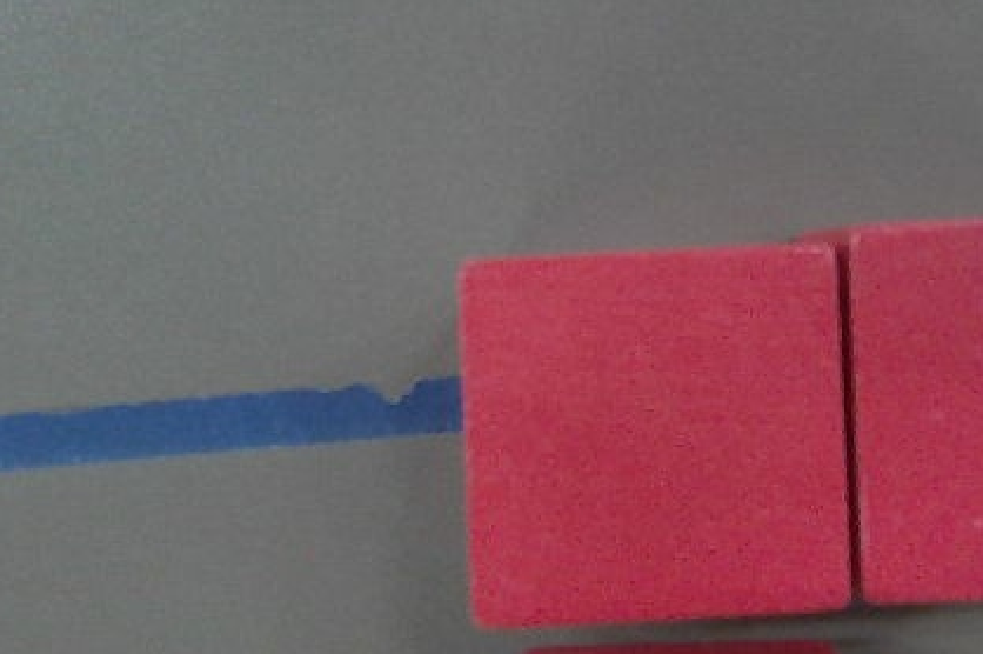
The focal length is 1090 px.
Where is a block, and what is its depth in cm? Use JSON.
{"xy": [654, 403], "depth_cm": 14.6}
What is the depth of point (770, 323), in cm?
14.6
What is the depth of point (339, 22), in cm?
19.5
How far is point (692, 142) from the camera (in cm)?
19.6
